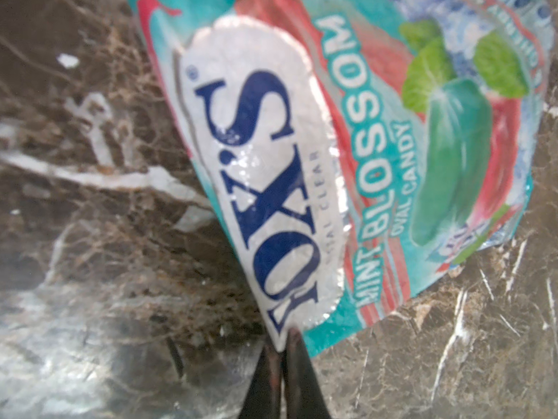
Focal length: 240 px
The spot at pixel (79, 243) has a depth from the camera of eight centimetres.
The distance between the camera and the spot at pixel (372, 138) comes out to seven centimetres.
As far as I can tell, the spot at pixel (93, 10) is seven centimetres from the camera.
The estimated depth of the spot at pixel (510, 73) from the camera is eight centimetres.
A string stretched from the spot at pixel (79, 243) to the spot at pixel (76, 150) would measure three centimetres.
